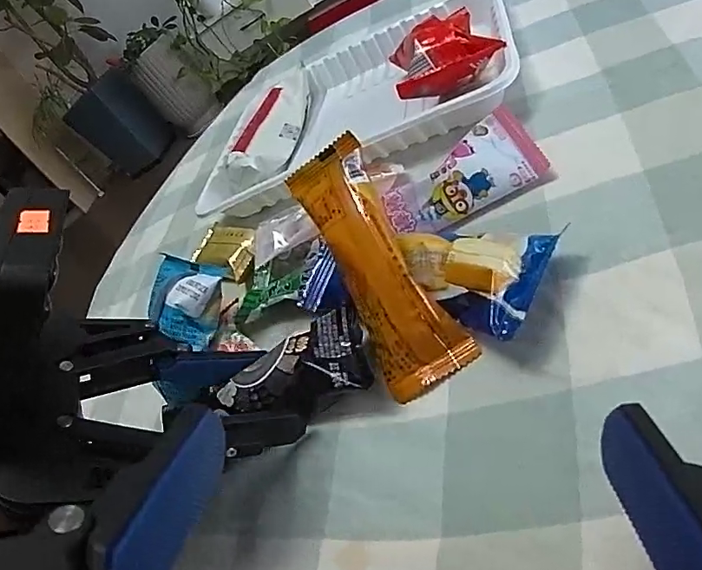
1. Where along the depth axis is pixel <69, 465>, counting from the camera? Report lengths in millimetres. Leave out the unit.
167
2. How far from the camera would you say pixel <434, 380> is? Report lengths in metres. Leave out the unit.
0.216
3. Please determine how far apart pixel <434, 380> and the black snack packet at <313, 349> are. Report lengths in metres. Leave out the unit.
0.055
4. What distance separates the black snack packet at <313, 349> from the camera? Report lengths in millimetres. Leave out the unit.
235
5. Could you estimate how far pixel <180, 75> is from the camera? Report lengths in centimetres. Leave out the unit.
209.1
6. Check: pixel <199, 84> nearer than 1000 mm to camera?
no
